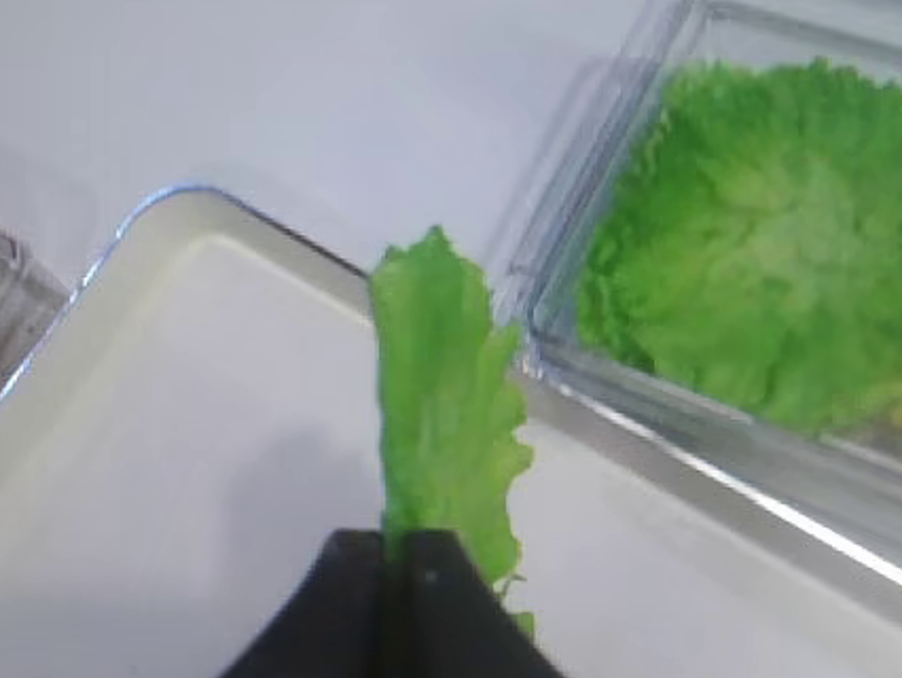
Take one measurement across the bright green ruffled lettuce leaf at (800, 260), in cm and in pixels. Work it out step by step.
Actual size ~ 11.2 cm
Edge pixels: (743, 407), (871, 82)
Apparent size = sqrt((871 - 743)**2 + (407 - 82)**2) = 349 px
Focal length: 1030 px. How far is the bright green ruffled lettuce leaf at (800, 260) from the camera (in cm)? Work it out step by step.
Depth = focal length * actual size / apparent size = 1030 * 11.2 / 349 = 33.1 cm
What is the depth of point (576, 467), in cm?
34.6
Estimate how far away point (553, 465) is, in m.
0.35
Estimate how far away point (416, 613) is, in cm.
9.7
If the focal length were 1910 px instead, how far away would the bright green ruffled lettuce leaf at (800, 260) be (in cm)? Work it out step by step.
Depth = focal length * actual size / apparent size = 1910 * 11.2 / 349 = 61.3 cm
